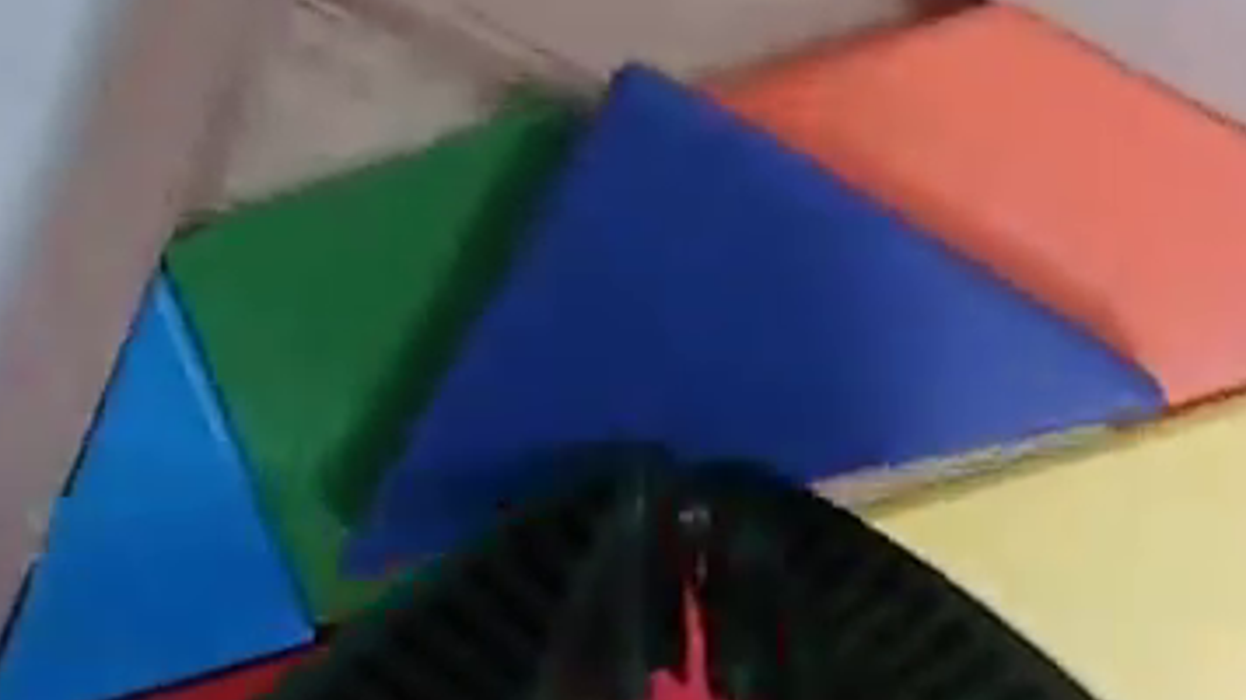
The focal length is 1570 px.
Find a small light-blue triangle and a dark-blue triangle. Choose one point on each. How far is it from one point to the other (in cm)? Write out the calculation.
Small light-blue triangle: at (155, 586), depth ≈ 13.2 cm
Dark-blue triangle: at (708, 299), depth ≈ 12.2 cm
Gap in the image plane ≈ 5.2 cm
Depth gap = 13.2 - 12.2 = 1.0 cm
Total distance = √(gap in the image plane² + depth gap²) = √(5.2² + 1.0²) = 5.3 cm
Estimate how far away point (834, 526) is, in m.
0.116
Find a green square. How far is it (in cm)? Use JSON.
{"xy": [337, 292], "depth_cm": 12.5}
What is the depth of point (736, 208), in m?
0.120
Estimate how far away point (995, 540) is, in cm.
12.8
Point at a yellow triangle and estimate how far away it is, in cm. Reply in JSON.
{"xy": [1177, 554], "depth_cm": 12.8}
